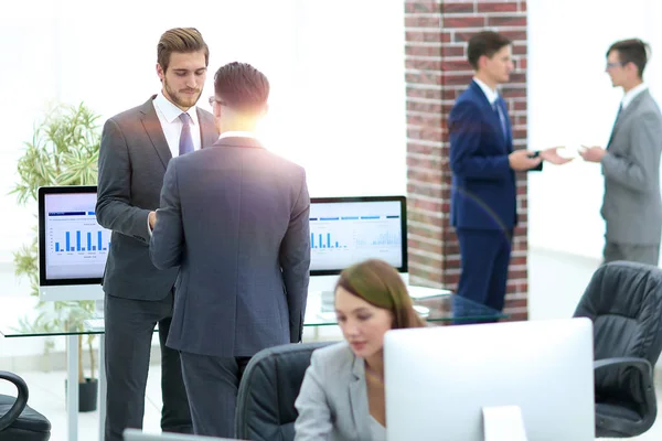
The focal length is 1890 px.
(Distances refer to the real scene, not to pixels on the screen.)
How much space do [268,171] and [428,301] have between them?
2145mm

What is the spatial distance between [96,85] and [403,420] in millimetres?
6784

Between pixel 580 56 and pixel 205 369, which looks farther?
pixel 580 56

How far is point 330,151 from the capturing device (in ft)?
34.1

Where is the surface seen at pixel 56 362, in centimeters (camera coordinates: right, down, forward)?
(-146, 76, 1010)

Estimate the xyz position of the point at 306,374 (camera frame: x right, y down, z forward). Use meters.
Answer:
(-0.05, 0.33, 4.04)

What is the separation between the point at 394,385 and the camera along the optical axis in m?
3.28

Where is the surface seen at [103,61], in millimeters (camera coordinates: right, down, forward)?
(-1189, -832, 9865)

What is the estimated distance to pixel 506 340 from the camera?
11.0 ft

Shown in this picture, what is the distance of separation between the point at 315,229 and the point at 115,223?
1550mm

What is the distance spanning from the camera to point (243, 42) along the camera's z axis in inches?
399

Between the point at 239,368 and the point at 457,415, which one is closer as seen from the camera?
the point at 457,415

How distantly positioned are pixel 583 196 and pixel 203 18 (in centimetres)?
226

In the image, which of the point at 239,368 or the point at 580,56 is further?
the point at 580,56

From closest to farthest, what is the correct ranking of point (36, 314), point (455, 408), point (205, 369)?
point (455, 408), point (205, 369), point (36, 314)

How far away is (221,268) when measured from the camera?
200 inches

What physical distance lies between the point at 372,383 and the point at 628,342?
9.49 feet

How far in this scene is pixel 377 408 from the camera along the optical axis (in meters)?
3.95

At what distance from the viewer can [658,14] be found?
9.88m

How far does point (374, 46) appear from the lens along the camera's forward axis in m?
10.4

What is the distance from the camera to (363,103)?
410 inches

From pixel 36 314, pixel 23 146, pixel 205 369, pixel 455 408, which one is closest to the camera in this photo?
pixel 455 408

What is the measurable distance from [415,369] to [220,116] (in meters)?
2.05
